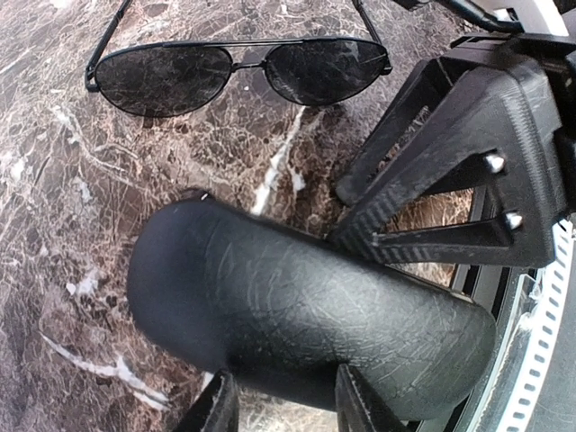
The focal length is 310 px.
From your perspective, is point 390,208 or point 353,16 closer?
point 390,208

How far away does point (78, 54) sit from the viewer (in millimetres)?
148

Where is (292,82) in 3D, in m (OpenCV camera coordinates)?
(0.005, -0.062, 0.132)

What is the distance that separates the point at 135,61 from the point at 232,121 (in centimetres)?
6.2

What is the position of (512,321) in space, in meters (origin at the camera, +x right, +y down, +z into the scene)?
(0.150, 0.067, 0.152)

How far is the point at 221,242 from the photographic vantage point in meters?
0.104

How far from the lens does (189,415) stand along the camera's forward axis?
0.065 meters

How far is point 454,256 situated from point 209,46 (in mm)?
116

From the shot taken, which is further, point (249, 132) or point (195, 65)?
point (249, 132)

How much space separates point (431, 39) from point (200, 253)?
0.765 feet

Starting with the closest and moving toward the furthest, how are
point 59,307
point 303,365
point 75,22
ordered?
point 303,365 < point 59,307 < point 75,22

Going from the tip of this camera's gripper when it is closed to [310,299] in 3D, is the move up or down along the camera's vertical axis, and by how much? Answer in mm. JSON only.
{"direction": "up", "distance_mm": 27}

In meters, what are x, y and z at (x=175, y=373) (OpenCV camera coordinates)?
(-0.047, 0.071, 0.122)

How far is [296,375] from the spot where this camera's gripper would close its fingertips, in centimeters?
0.7

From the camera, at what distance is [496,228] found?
0.086 meters

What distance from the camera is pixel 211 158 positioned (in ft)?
0.482

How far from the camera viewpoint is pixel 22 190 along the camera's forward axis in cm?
12.6

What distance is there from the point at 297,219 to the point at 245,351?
2.72 inches

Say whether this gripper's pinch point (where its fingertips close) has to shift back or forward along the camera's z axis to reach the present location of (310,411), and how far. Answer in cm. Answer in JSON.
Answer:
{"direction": "forward", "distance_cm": 3.5}

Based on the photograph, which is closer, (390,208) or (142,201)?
(390,208)

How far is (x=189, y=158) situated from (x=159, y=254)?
2.30 inches

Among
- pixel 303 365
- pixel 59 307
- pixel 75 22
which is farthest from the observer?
pixel 75 22

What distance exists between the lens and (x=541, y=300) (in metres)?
0.159

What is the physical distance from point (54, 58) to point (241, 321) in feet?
0.647

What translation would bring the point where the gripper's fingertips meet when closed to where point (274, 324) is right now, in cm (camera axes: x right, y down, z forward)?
(-0.4, -1.8, 0.6)

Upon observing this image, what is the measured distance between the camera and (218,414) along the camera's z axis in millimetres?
66

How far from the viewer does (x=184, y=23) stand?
6.45 inches
